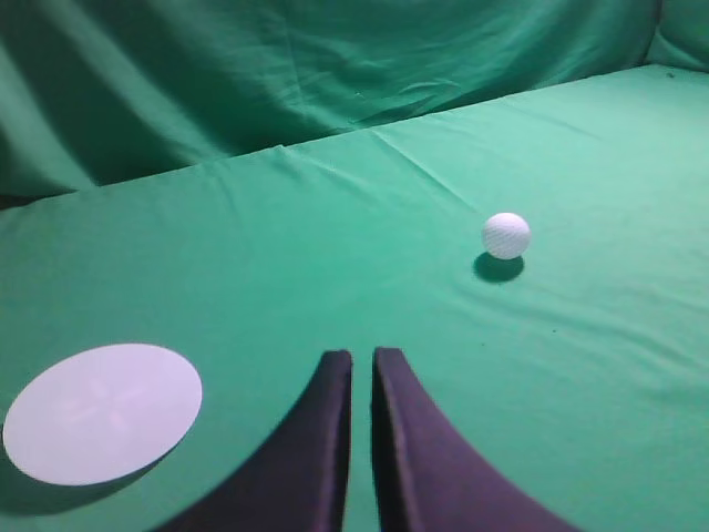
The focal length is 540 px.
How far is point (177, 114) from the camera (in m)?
0.707
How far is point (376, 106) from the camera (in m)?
0.806
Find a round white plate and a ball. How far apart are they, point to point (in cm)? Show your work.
Round white plate: pixel (106, 410), depth ≈ 35.4 cm
Ball: pixel (505, 232), depth ≈ 44.6 cm
Offset across the image ≈ 30.6 cm
Depth offset = 44.6 − 35.4 = 9.2 cm
Straight-line distance = √(offset across the image² + depth offset²) = √(30.6² + 9.2²) = 32.0 cm
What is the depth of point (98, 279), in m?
0.498
